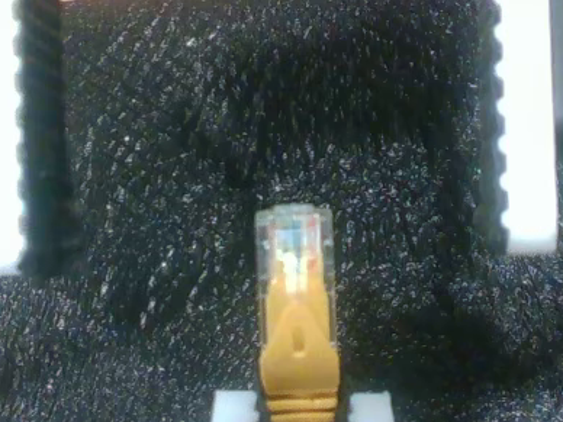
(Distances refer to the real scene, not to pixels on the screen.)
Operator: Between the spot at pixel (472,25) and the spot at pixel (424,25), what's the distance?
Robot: 2.5 centimeters.
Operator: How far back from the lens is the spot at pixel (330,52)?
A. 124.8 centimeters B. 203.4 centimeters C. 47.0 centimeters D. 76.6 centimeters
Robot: C
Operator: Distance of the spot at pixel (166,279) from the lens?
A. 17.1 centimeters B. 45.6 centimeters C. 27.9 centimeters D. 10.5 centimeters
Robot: B
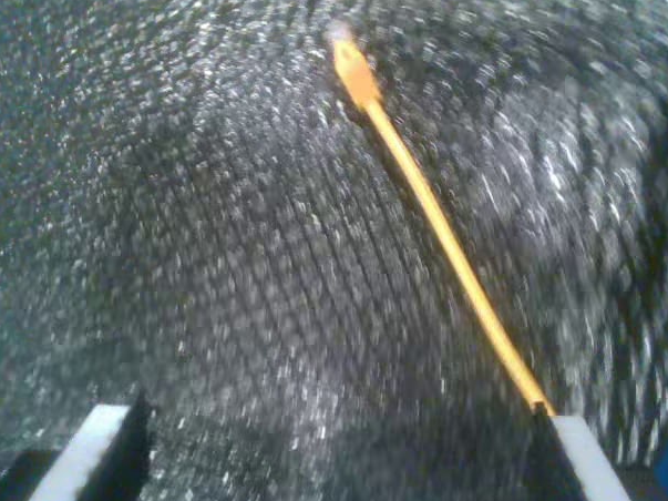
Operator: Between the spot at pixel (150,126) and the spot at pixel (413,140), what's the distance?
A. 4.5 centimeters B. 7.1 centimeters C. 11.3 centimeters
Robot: C
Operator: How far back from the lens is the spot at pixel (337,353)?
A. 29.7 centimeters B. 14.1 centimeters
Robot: A
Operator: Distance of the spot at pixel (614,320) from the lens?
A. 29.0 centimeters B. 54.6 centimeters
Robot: A
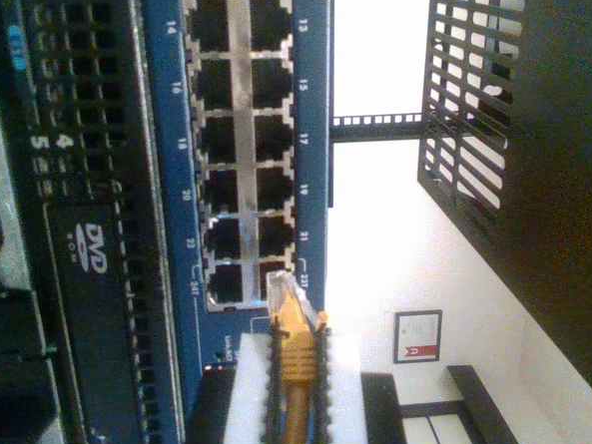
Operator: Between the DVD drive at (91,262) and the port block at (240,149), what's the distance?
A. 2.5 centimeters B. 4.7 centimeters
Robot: B
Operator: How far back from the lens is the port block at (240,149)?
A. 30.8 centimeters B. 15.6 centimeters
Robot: B
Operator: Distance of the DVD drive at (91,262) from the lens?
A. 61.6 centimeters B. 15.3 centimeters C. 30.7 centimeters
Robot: B
